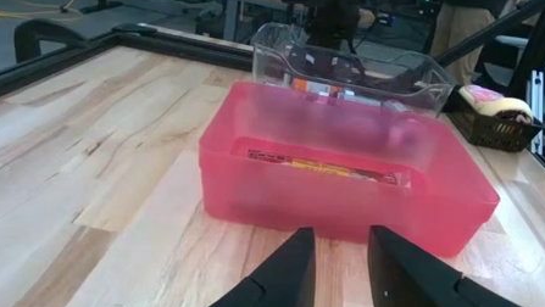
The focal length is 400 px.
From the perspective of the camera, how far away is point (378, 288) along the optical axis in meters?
0.090

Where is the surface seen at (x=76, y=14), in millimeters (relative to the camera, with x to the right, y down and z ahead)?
(-2044, -1460, 4406)

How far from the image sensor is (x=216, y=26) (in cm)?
272.9

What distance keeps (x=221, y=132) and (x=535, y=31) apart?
575 mm

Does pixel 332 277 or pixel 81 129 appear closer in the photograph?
pixel 332 277

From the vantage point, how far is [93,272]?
0.918 feet

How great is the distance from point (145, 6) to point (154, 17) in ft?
1.685

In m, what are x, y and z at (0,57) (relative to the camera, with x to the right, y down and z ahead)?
(-1.966, -0.691, 3.086)

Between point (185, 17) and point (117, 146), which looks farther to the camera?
point (185, 17)

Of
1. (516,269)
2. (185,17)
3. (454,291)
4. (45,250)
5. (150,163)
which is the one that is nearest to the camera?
(454,291)

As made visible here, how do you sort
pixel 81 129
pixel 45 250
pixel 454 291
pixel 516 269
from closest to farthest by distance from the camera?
1. pixel 454 291
2. pixel 45 250
3. pixel 516 269
4. pixel 81 129

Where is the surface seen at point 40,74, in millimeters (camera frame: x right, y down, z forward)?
(-307, -104, 561)

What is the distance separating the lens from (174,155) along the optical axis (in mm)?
436

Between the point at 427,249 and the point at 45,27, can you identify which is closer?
the point at 427,249

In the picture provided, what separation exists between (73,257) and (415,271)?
10.95 inches

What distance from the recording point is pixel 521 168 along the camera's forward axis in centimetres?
54.5

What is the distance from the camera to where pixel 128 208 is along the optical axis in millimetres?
346

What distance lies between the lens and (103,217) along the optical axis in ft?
1.089

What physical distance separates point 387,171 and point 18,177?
1.236ft

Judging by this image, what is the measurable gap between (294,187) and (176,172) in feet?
0.474

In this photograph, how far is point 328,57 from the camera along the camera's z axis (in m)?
0.518

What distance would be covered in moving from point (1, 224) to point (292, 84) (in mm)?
320

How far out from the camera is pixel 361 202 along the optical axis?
31.8 centimetres
